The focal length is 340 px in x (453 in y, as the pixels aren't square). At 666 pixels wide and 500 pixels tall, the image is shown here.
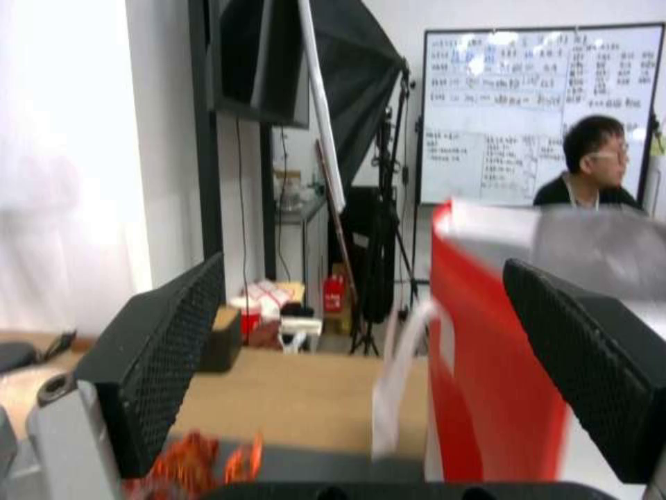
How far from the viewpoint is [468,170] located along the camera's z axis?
2410mm

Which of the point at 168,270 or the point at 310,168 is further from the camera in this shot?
the point at 310,168

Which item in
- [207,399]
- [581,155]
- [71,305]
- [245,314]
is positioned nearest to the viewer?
[207,399]

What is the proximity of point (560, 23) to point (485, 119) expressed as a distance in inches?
26.11

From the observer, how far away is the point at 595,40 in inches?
86.08

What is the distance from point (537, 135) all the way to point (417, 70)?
895mm

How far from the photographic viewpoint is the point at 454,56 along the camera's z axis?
2.315 metres

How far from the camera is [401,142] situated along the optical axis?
254.5cm

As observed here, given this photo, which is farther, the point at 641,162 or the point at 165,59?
the point at 641,162

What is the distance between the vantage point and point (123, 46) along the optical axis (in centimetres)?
66.4

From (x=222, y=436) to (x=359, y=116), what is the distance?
3.141 feet

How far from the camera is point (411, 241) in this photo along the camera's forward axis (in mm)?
2647

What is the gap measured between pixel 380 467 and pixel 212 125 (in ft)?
2.396

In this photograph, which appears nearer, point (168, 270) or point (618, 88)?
point (168, 270)

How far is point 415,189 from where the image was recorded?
2511 mm

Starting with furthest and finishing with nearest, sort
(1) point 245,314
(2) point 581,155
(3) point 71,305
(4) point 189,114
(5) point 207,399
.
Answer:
(2) point 581,155, (1) point 245,314, (4) point 189,114, (3) point 71,305, (5) point 207,399

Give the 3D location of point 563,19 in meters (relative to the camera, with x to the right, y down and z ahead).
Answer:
(1.522, -1.164, 2.250)

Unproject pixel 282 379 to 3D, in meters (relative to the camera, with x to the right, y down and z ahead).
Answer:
(-0.109, 0.197, 0.694)

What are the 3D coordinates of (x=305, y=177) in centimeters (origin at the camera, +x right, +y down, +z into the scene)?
(-25.2, -45.9, 280.6)

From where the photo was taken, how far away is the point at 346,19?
1.189 metres

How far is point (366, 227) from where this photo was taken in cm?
273.5

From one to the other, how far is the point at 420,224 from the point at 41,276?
231.6 cm

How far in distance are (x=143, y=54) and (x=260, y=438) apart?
665 millimetres
